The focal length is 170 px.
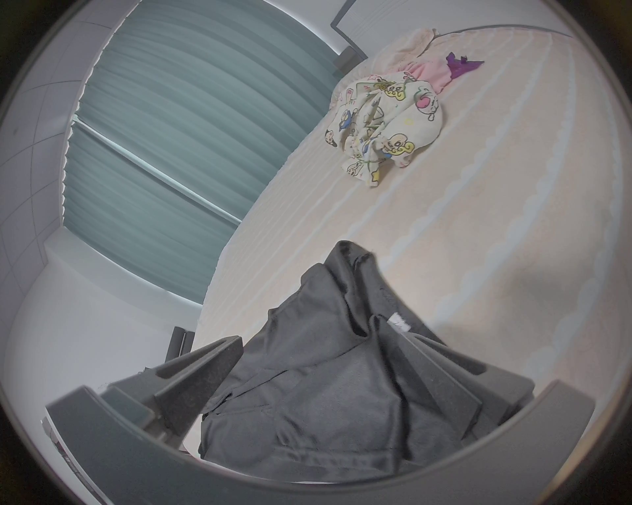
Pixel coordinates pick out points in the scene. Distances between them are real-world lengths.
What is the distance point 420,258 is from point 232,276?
68.7 cm

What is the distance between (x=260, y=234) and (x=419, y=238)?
553mm

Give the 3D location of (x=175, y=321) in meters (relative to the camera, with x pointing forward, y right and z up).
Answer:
(1.807, -1.891, -0.931)

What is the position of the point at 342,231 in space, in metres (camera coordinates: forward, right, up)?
(0.253, 0.040, 0.031)

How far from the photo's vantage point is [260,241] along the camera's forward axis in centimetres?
57.8

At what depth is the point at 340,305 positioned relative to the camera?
156 millimetres

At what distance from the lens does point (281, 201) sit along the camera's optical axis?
619 millimetres

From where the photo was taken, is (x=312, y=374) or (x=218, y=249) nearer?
(x=312, y=374)

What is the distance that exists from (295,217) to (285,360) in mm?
323

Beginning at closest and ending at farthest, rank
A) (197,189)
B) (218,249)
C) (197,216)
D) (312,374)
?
(312,374), (197,189), (197,216), (218,249)

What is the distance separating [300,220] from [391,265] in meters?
0.262

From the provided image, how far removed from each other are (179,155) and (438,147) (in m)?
1.811

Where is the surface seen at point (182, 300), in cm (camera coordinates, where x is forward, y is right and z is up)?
(205.2, -194.6, -69.4)

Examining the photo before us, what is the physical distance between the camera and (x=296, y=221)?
405mm

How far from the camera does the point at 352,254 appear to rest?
199 mm

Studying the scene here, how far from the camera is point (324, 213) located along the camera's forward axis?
32.1 centimetres

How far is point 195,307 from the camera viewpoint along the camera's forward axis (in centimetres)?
214.0

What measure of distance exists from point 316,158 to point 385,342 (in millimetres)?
585

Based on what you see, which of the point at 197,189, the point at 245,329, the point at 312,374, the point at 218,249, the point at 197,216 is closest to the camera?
the point at 312,374

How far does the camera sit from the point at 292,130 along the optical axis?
4.136 feet

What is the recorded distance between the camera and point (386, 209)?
0.675 ft

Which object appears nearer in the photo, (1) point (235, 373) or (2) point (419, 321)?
(2) point (419, 321)

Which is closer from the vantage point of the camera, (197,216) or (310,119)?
(310,119)
